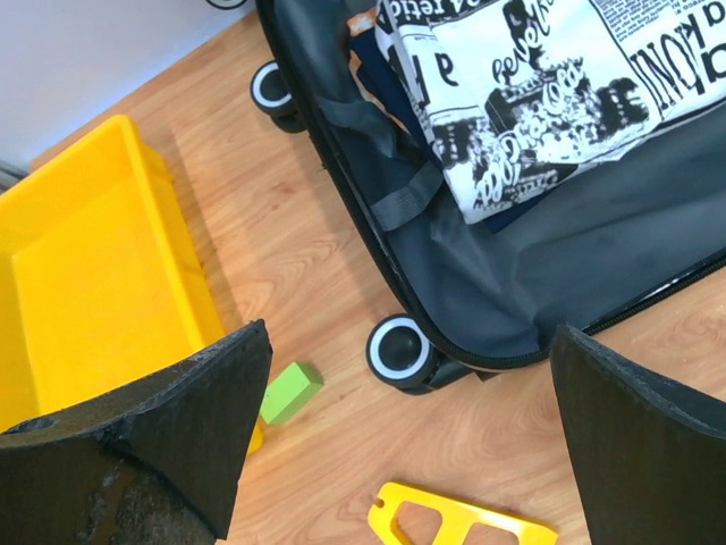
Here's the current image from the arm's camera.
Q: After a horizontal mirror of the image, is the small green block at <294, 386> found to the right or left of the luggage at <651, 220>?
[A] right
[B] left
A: A
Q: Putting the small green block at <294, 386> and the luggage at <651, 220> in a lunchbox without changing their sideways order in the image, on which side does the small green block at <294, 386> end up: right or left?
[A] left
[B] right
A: A
